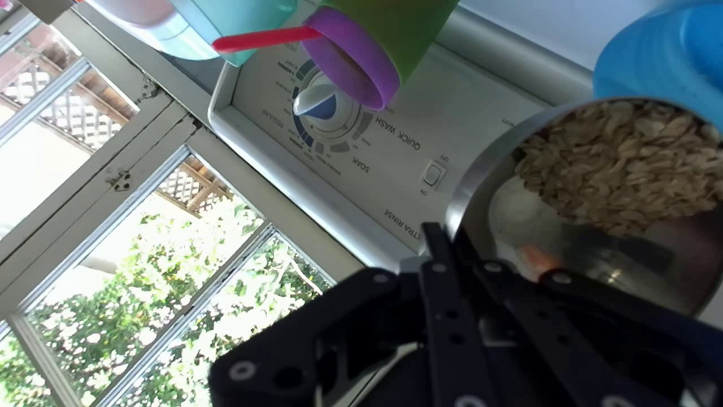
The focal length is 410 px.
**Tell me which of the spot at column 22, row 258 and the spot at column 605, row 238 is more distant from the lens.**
spot at column 22, row 258

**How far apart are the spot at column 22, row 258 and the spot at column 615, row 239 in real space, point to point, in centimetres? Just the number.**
94.9

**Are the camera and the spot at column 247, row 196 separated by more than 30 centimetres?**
yes

